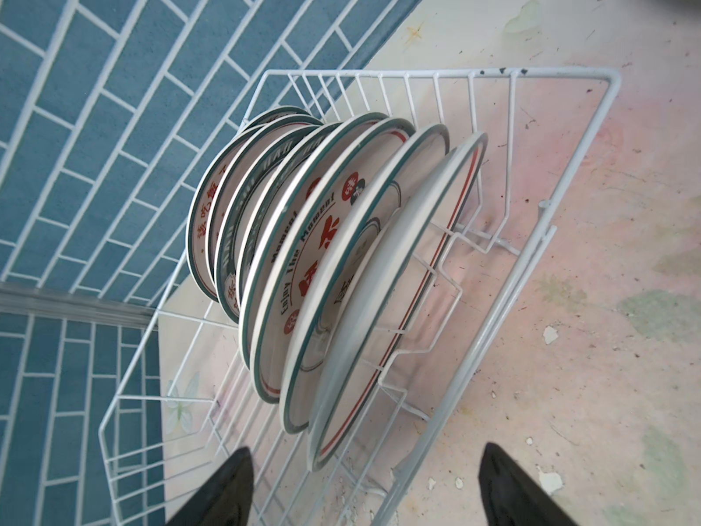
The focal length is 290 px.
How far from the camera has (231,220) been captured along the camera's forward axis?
0.672 ft

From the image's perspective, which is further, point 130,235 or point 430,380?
point 130,235

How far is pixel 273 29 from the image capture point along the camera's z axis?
39.9 cm

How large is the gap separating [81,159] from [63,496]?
0.434 meters

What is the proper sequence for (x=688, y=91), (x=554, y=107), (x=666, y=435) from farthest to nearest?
1. (x=554, y=107)
2. (x=688, y=91)
3. (x=666, y=435)

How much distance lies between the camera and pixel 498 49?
0.311 meters

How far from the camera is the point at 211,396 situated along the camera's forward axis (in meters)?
0.439

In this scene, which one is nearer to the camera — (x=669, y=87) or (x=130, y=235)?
(x=669, y=87)

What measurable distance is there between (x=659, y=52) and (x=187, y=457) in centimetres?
66.9

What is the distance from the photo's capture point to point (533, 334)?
0.216 m

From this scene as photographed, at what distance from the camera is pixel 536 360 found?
21.0cm

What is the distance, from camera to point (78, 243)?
498 mm

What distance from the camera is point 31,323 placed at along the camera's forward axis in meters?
0.515

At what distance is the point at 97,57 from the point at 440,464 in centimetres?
52.6

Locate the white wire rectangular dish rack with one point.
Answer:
[451, 76]

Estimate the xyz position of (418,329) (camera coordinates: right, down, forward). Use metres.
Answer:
(0.065, 0.060, 0.272)

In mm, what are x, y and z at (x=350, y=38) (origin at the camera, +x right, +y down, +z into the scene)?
(2, -288, 435)

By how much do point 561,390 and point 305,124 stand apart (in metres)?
0.265
